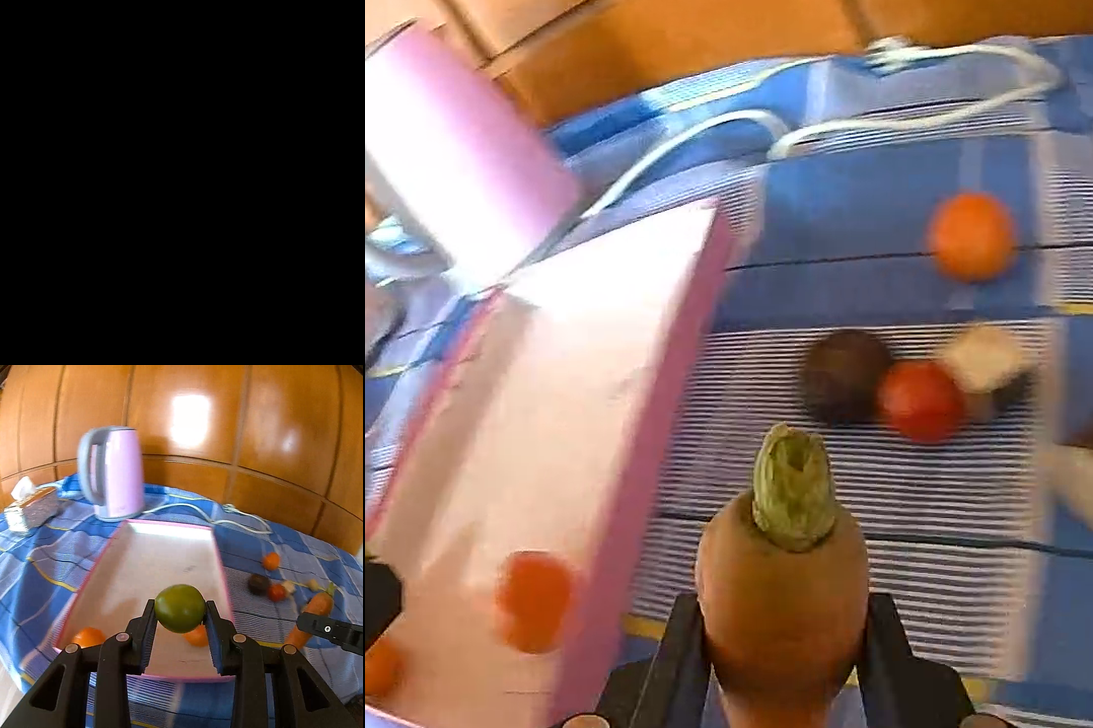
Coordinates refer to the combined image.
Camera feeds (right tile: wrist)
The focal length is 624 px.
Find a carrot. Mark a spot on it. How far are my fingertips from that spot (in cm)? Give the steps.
Where the fingertips would meet: at (786, 615), depth: about 12.9 cm
Carrot: at (781, 620), depth: about 9.9 cm
Ahead = object depth - fingertip depth = 9.9 - 12.9 = -3.0 cm
Right of the fingertips: about -0.1 cm
Down from the fingertips: about -0.8 cm
Straight-line distance = sqrt(ahead^2 + right^2 + down^2) = sqrt((-3.0)^2 + (-0.1)^2 + (-0.8)^2) = 3.1 cm
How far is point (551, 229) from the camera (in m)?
0.454
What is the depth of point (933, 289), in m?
0.267
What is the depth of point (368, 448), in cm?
43.0
